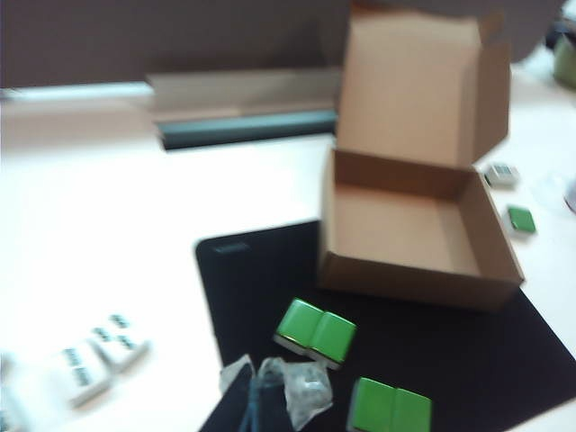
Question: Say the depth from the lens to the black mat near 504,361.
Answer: 429 mm

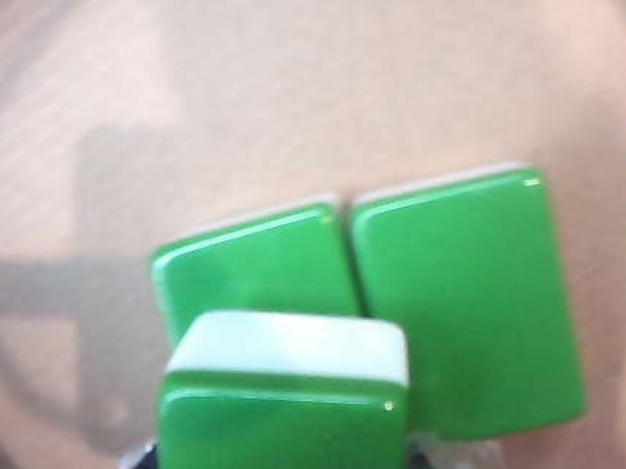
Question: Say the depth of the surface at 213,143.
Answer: 130 mm

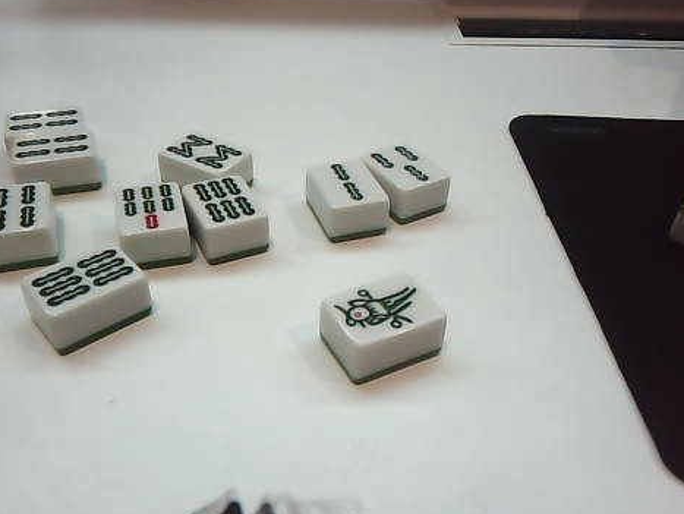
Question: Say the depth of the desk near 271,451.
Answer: 241 mm

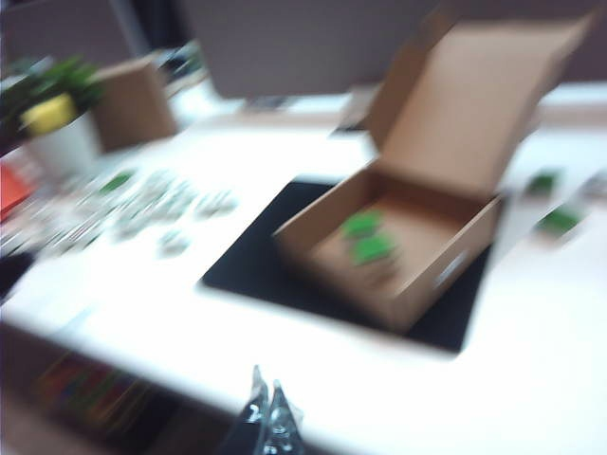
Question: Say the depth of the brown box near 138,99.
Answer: 1046 mm

